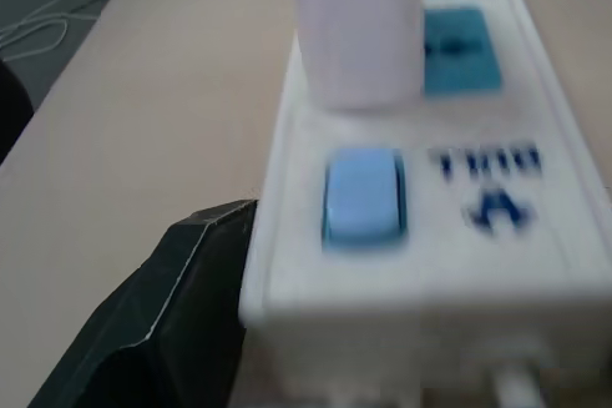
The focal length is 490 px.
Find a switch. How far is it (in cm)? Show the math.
Location: (362, 196)
Edges: (324, 198), (403, 196)
Span in pixels = sqrt((403 - 324)^2 + (198 - 196)^2) = 79 px
True span: about 1.2 cm
Distance from the camera = focal length * true span / span in pixels = 490 * 1.2 / 79 = 7.4 cm
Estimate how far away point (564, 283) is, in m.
0.067
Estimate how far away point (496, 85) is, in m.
0.097
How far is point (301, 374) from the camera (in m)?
0.078
